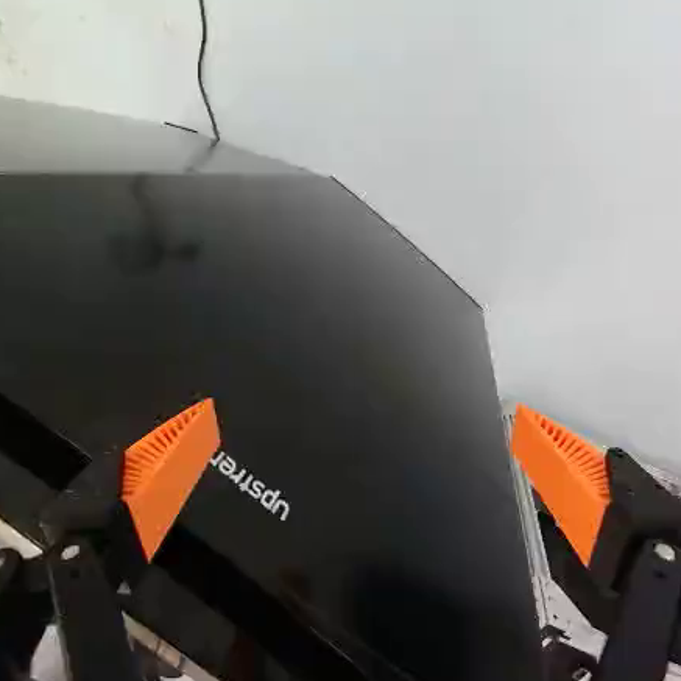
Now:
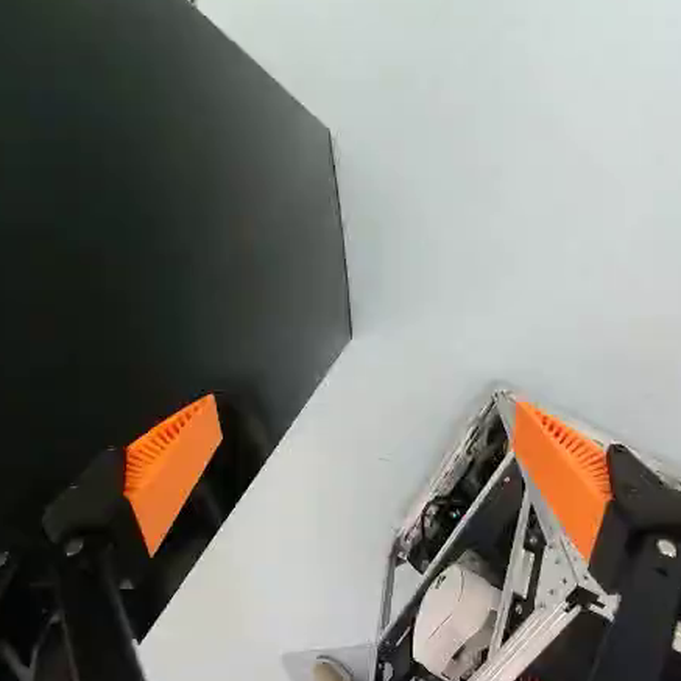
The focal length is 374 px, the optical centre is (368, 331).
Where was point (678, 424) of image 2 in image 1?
out of view
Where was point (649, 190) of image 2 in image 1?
[652, 220]
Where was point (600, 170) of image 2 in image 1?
[602, 202]
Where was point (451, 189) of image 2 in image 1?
[455, 227]
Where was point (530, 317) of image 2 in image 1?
[537, 341]
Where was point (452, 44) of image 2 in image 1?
[448, 89]
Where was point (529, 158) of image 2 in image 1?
[529, 194]
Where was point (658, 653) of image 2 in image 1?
on the gripper
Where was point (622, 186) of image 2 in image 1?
[624, 216]
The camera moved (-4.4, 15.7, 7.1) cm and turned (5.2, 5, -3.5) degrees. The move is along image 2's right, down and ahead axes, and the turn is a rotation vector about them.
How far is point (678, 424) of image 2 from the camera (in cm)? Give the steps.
In image 1: out of view, so can't triangulate
Estimated depth ≈ 82.0 cm
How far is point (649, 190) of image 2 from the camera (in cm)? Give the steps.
In image 1: (652, 220)
Lens distortion: small
Corrected for the turn = (652, 220) rotated by (-5.2, -5, 3.5) degrees = (603, 276)
Disparity in y = 276 - 190 = 86 px
Pixels from centre = 276 - 331 = -55 px
Depth = (focal length × move down - pixels from centre × move ahead) / disparity = (374 × 15.7 - (-55) × 7.1) / 86 = (5871.8 - (-390.5)) / 86 = 6262.3 / 86 = 72.8 cm
